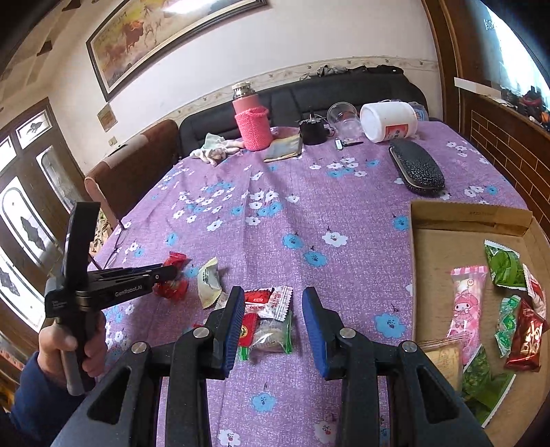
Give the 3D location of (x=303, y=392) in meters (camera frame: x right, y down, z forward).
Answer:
(0.024, 0.120, 0.130)

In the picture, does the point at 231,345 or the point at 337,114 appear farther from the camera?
the point at 337,114

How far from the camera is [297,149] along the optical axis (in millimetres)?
425

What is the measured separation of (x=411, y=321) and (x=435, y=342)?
31 millimetres

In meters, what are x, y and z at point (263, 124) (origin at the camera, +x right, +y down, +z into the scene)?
(-0.020, -0.284, 0.479)

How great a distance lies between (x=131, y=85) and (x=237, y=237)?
7.366ft

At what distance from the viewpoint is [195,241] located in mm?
306

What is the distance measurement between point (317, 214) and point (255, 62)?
5.199ft

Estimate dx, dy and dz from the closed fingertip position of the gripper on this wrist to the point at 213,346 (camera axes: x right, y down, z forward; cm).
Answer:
(-2.5, 0.8, -5.4)

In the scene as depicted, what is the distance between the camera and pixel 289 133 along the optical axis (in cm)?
51.9

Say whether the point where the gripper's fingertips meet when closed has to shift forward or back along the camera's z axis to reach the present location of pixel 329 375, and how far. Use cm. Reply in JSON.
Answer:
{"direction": "back", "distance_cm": 6.3}

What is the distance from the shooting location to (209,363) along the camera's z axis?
0.067 metres

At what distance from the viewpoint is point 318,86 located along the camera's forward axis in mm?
1106

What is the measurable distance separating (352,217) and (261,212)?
12.9 cm

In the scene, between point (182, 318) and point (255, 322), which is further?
point (182, 318)

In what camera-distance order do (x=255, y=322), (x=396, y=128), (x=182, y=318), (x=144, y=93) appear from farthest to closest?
(x=144, y=93) → (x=396, y=128) → (x=182, y=318) → (x=255, y=322)

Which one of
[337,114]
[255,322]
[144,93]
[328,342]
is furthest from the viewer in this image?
[144,93]

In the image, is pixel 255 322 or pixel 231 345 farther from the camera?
pixel 255 322

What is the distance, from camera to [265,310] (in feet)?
0.584

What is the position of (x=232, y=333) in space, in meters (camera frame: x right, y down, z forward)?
(-0.017, 0.042, 0.085)

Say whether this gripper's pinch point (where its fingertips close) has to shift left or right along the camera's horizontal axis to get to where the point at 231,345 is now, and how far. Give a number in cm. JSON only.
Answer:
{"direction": "left", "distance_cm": 1.8}

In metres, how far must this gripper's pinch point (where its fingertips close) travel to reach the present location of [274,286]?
0.086

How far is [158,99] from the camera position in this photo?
56.98 inches

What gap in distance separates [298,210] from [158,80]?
201.8 centimetres

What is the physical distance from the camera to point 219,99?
4.702ft

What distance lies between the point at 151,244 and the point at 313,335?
0.356 metres

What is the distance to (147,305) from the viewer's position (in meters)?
0.242
